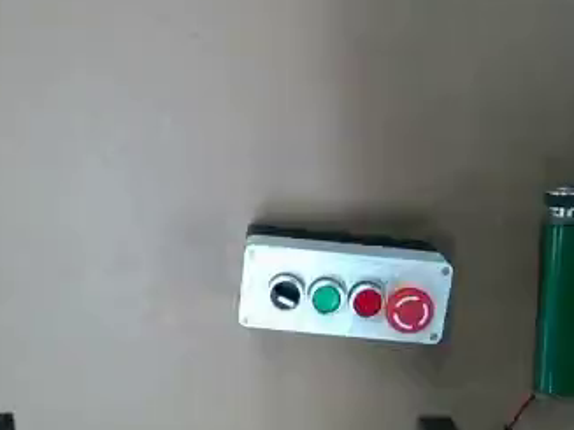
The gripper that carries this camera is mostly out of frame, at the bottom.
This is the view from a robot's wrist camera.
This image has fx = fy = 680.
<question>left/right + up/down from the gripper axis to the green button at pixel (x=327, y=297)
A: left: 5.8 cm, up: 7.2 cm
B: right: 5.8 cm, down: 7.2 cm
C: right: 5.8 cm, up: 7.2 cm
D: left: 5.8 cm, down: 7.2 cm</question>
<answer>B: right: 5.8 cm, down: 7.2 cm</answer>
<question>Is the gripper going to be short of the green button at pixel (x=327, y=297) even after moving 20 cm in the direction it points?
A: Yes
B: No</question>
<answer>A: Yes</answer>
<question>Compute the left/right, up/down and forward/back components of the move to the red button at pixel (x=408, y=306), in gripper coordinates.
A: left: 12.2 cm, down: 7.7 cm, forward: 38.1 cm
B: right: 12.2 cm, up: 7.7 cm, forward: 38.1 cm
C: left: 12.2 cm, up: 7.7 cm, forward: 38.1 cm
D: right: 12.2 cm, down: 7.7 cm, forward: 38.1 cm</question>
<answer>D: right: 12.2 cm, down: 7.7 cm, forward: 38.1 cm</answer>
